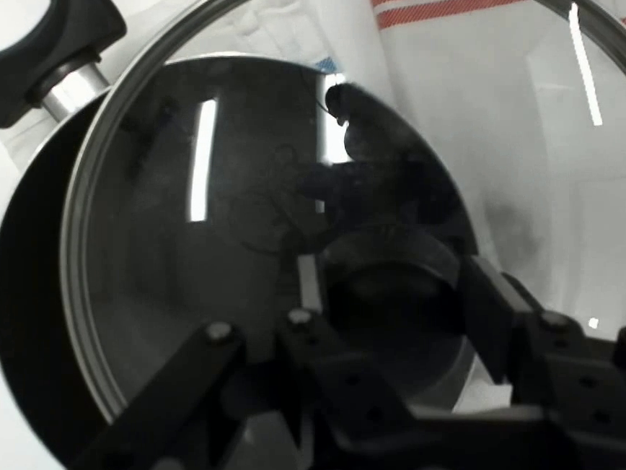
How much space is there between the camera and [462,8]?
1.113ft

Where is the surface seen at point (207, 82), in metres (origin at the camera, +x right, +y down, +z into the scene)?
(-0.040, -0.058, 0.199)

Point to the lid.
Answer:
[580,185]

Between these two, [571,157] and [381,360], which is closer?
[381,360]

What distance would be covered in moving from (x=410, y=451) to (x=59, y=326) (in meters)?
0.231

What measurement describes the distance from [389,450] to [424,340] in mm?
81

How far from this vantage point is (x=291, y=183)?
0.197 metres

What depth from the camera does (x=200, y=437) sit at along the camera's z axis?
3.75 inches

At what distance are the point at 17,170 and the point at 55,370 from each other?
15.1 cm

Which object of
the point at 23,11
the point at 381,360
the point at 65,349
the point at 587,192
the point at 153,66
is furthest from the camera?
the point at 587,192

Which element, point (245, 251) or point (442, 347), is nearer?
point (442, 347)

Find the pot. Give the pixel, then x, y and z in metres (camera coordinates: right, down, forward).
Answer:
(29, 315), at (-0.141, 0.040, 0.260)

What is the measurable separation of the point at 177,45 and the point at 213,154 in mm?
43

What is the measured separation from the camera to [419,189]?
198 mm

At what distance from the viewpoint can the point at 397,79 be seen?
34.5cm

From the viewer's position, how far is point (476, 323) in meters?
0.156

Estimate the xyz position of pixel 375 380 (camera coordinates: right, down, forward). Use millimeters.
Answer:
(11, 27, 98)

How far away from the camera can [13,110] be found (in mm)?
249

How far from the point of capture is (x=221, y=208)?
20.1 cm
